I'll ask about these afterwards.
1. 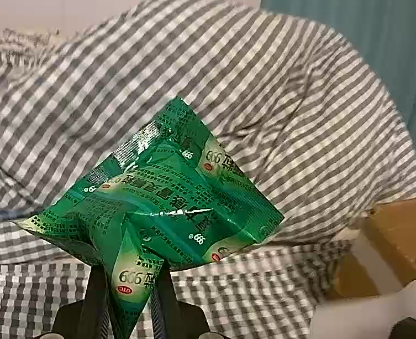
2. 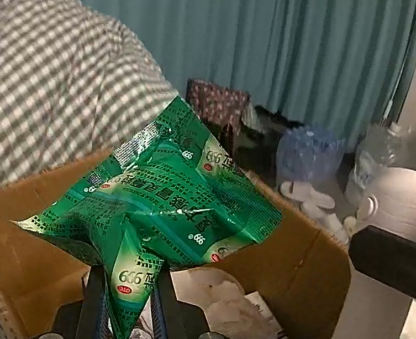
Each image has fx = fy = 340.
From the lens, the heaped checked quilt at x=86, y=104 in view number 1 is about 33.2 cm away.
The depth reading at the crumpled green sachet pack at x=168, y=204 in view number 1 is 10.5 cm.
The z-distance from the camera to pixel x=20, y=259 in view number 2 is 28.1 cm.
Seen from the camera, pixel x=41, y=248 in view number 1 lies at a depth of 38.4 cm.
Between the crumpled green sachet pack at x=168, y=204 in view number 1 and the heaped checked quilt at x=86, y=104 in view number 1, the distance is 26.5 cm.
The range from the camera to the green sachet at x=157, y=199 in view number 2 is 10.0 cm.
